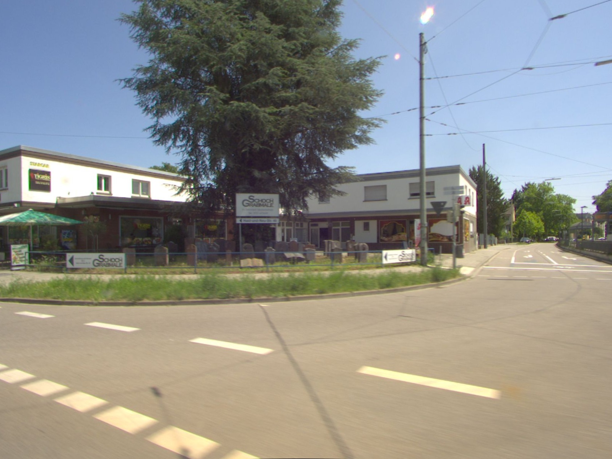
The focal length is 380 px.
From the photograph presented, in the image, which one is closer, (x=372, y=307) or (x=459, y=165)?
(x=372, y=307)

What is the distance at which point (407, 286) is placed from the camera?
41.3 feet

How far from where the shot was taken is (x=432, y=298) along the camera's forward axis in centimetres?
1054

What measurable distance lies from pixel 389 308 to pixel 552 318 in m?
3.25

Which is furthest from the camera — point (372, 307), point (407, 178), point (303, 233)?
point (303, 233)

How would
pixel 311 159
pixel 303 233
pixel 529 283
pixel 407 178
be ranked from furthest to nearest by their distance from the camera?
pixel 303 233 → pixel 407 178 → pixel 311 159 → pixel 529 283

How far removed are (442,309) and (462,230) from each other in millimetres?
25926

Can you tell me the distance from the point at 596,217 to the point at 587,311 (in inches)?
1366

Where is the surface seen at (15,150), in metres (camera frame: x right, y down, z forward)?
(-18.23, -4.74, 23.22)

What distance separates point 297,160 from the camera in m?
25.8

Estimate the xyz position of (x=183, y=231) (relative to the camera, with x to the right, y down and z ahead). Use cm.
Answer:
(-778, 13, 2372)

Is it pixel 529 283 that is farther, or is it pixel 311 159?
pixel 311 159

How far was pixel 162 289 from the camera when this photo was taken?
10170mm

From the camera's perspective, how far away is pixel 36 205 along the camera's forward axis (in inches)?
917

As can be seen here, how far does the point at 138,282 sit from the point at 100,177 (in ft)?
76.0

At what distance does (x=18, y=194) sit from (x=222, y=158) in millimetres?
14212

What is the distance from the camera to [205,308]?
30.1 ft

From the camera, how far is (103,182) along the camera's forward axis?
27258mm

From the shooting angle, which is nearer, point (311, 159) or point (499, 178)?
point (311, 159)

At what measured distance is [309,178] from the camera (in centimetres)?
2241

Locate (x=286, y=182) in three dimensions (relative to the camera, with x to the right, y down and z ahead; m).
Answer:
(-1.11, -2.50, 20.81)

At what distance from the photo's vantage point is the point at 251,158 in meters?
22.6

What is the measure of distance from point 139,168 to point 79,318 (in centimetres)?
2454
